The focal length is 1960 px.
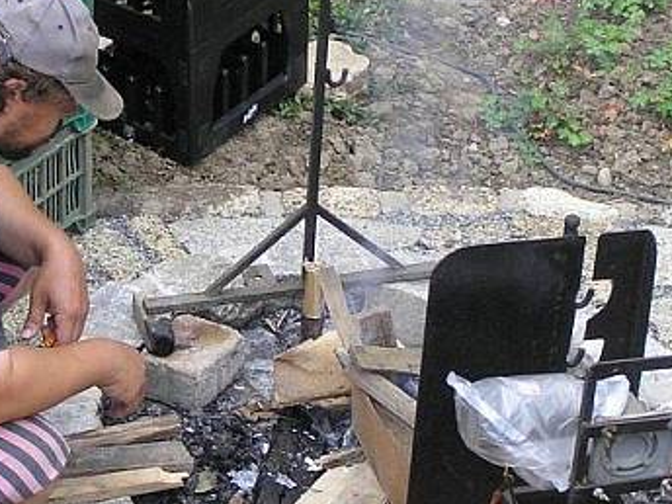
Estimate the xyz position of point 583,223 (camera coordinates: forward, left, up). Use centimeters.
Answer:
(613, -77, 9)

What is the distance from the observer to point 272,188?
20.5ft

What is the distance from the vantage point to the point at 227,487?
4.76 meters

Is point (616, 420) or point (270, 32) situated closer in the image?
point (616, 420)

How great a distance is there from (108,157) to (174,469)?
74.9 inches

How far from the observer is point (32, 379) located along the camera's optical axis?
425 centimetres

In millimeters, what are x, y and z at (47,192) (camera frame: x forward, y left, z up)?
(5706, 838, 173)

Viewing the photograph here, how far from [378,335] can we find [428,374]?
2.50 feet

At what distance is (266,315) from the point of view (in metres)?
5.26

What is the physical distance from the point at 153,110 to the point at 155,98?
4 centimetres

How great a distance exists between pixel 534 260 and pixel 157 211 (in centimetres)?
227

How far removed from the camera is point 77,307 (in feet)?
15.5

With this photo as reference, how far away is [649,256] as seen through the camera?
408 centimetres

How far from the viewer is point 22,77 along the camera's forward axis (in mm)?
4122

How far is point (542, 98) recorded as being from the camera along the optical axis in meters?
6.69

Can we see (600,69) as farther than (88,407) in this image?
Yes

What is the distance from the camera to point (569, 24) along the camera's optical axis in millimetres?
7040

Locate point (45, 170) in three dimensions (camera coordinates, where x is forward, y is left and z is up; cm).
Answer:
(566, 84, 23)

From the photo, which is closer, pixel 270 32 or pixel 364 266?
pixel 364 266

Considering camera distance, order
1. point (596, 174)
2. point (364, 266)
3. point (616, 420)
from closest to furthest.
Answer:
point (616, 420) → point (364, 266) → point (596, 174)

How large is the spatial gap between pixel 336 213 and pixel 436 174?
62 centimetres

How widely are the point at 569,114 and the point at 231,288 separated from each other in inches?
75.0

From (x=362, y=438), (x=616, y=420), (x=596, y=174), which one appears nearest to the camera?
(x=616, y=420)
